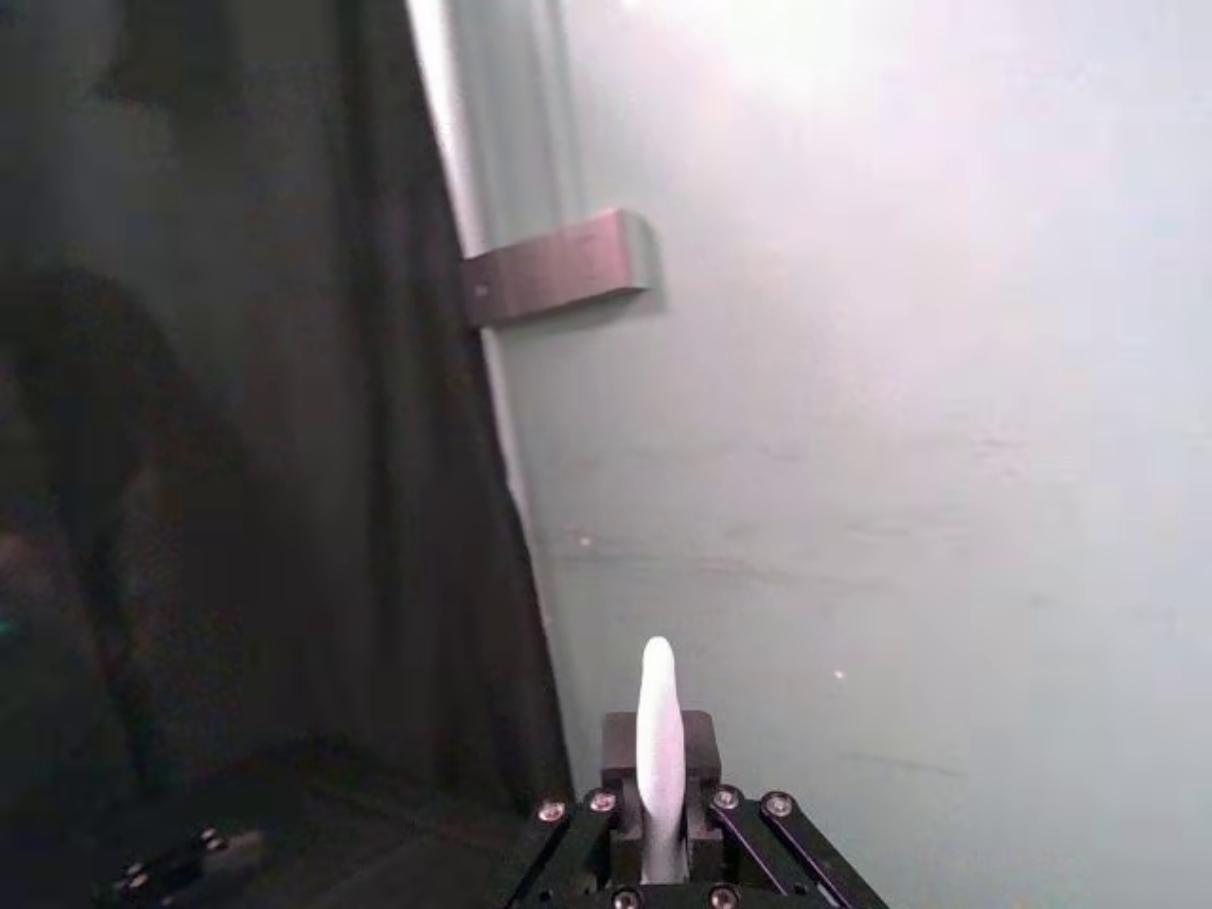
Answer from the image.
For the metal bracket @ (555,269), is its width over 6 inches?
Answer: no
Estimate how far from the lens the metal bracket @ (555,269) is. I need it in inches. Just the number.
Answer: 35.0
